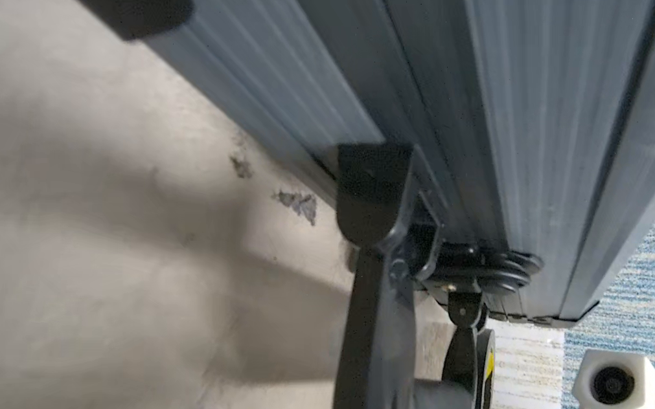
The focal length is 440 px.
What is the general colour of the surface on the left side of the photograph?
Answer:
The surface on the left side is beige.
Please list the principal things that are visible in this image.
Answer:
Grey ribbed panels, black jointed parts, a beige surface, blue-and-white patterned material, a pale object with a dark round centre
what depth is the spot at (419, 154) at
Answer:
It's about 78 mm away.
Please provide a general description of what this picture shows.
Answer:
The picture shows a close view of a grey ribbed structure with black jointed parts, set against a marked, pale surface and a patterned area at the lower right.
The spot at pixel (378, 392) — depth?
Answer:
I'd estimate 72 mm.
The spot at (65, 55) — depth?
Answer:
Roughly 75 mm.
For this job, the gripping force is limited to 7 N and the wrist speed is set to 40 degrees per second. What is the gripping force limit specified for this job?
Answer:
The gripping force limit is 7 N.
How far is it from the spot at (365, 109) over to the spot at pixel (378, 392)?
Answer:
Approximately 44 mm.
